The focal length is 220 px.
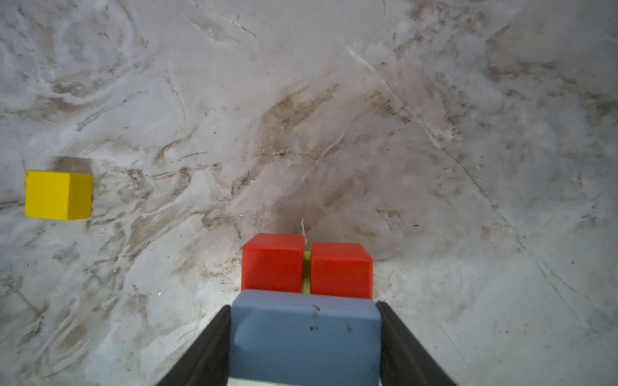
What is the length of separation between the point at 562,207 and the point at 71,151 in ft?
1.102

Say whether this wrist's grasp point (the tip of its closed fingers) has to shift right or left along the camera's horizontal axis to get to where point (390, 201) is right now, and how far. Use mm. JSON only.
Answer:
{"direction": "right", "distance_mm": 58}

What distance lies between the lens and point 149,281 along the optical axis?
0.507ft

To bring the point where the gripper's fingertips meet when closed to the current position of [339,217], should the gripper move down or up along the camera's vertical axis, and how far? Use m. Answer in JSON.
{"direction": "up", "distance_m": 0.034}

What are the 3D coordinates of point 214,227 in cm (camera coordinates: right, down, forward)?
(-6.3, 2.4, 15.1)

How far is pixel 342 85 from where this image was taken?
145 mm

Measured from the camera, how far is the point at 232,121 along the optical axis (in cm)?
15.0

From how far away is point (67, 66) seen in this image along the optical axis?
0.156m

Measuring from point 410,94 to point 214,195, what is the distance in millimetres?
146

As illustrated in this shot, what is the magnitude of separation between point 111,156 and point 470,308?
0.870 ft

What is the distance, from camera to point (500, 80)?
0.457 ft

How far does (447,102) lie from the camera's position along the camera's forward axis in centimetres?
14.1

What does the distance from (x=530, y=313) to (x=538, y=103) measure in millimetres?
127

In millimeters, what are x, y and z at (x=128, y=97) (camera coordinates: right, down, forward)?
(-125, -62, 154)

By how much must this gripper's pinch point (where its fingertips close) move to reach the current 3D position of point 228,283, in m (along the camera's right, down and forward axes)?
(-0.052, 0.010, 0.057)

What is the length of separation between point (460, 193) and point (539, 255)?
0.062m

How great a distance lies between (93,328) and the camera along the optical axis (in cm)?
15.7

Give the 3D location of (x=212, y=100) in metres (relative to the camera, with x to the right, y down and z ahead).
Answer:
(-0.064, -0.059, 0.150)

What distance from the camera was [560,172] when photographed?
138 millimetres

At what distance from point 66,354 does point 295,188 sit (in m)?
0.205

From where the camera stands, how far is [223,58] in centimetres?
15.0

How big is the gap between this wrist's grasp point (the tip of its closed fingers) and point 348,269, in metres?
0.028
